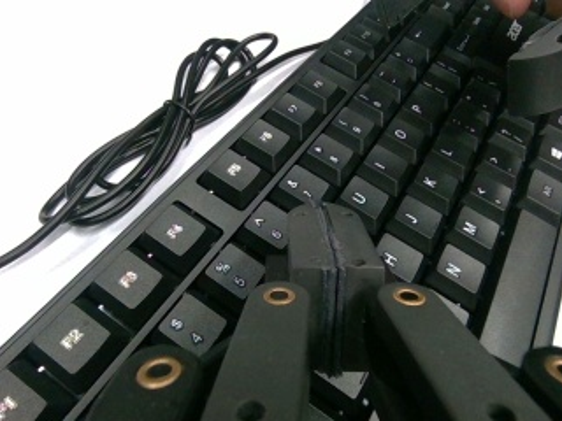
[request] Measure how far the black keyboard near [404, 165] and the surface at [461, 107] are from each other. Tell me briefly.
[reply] Best guess: 4.9 cm.
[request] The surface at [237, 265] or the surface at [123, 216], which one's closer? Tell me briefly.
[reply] I'd say the surface at [237, 265].
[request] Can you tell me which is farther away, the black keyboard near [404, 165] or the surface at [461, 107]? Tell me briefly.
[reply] the surface at [461, 107]
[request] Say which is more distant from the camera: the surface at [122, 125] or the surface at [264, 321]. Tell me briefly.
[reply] I'd go with the surface at [122, 125].
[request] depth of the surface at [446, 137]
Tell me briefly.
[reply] About 15.3 cm.
